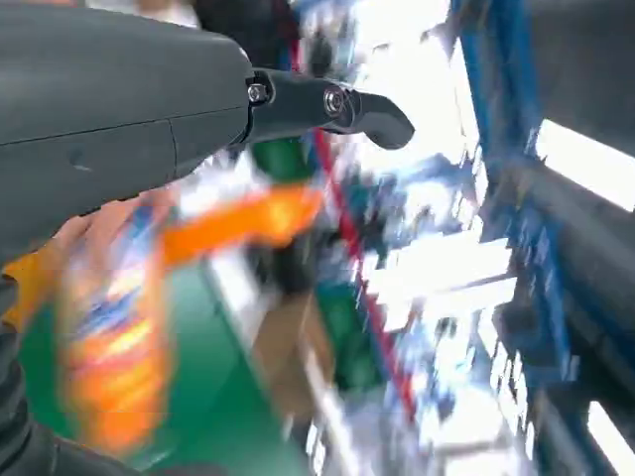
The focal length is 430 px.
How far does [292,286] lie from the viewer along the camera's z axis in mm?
1136

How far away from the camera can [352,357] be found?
289.6 centimetres

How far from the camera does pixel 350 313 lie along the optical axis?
285.5 centimetres

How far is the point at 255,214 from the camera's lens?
0.505m
